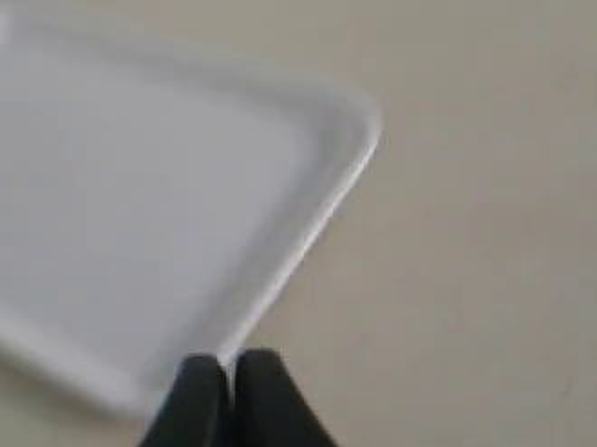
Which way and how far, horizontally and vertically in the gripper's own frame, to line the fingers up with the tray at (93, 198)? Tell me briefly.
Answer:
Shift 0.059 metres to the left and 0.081 metres down.
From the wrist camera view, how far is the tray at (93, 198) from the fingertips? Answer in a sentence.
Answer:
The gap between the jaw tips and the tray is about 0.303 metres.
